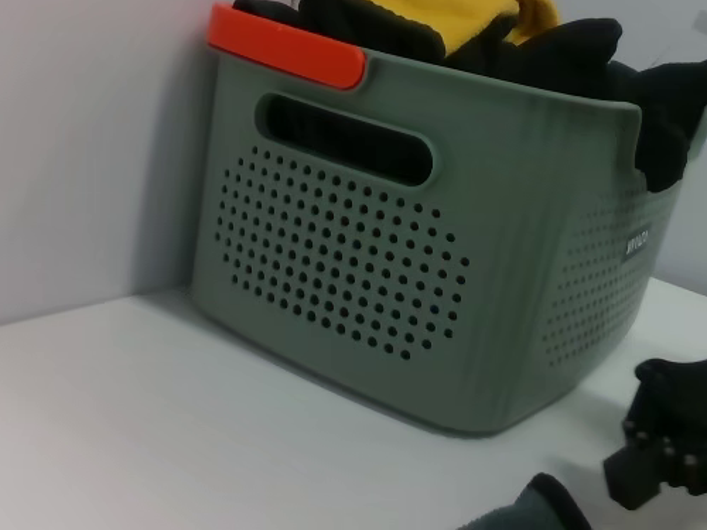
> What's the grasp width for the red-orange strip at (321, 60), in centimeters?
Approximately 2.4 cm.
